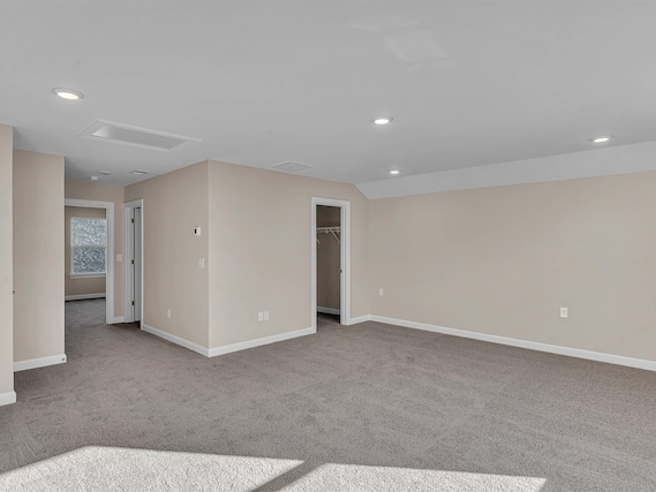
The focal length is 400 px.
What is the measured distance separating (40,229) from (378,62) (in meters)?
4.26

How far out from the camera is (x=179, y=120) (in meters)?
3.27

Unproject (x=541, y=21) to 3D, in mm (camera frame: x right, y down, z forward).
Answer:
(980, -1033, 1812)

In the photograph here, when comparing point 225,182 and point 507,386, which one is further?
point 225,182

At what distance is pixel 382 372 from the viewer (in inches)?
166

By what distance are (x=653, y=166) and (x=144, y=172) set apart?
6.14 meters

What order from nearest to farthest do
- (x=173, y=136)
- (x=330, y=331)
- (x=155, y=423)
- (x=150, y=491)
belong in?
(x=150, y=491), (x=155, y=423), (x=173, y=136), (x=330, y=331)

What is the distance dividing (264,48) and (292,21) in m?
0.31

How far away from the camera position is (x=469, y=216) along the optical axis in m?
5.73

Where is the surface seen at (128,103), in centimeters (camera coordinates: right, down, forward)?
(-143, -102, 286)

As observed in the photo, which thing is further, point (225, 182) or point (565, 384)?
point (225, 182)

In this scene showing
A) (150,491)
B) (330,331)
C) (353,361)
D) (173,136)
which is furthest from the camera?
(330,331)

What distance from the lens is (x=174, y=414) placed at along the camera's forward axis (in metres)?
3.19

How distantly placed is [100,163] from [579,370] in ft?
19.8

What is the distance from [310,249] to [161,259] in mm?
2141

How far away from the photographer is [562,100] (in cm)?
281

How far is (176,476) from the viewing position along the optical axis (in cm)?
235

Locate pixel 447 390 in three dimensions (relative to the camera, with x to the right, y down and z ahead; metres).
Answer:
(1.12, 1.34, 3.70)

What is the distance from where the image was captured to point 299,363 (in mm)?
4521

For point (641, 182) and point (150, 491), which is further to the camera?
point (641, 182)

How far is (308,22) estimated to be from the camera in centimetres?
182

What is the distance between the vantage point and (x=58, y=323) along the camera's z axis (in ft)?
15.2

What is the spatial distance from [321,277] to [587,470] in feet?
19.0
